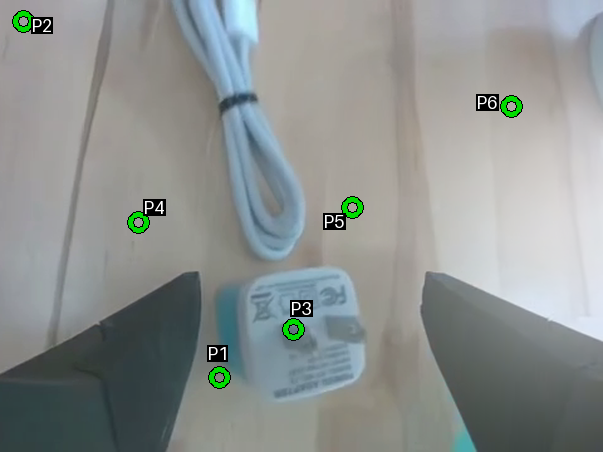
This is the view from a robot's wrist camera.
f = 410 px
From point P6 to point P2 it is 216 millimetres.
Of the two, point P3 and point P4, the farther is point P4.
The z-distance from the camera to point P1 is 132 millimetres.
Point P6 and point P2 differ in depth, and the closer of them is point P2.
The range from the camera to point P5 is 162 millimetres.
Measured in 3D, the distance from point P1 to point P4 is 57 millimetres.
